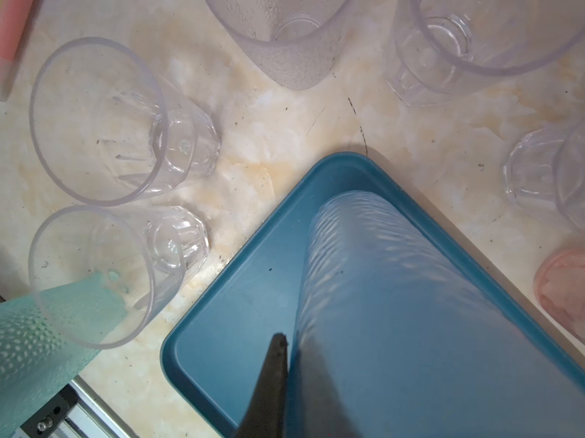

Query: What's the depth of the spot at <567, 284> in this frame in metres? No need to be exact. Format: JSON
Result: {"result_m": 0.18}
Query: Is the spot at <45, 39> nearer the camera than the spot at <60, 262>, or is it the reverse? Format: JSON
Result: {"result": "spot at <60, 262>"}
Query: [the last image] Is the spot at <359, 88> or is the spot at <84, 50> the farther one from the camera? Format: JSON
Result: {"result": "spot at <359, 88>"}
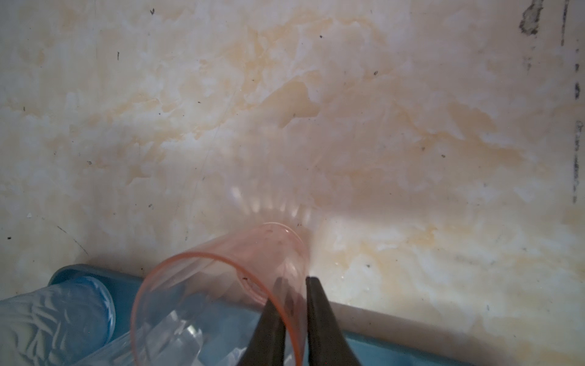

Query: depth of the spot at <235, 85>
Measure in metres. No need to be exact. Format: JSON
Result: {"result_m": 0.16}
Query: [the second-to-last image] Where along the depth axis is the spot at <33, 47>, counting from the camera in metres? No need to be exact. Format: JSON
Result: {"result_m": 0.23}
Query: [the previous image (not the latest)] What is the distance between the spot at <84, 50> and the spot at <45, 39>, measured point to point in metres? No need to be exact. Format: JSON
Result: {"result_m": 0.16}
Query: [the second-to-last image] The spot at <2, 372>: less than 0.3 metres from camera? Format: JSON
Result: {"result": true}
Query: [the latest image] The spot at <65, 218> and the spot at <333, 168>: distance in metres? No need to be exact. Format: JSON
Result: {"result_m": 0.26}
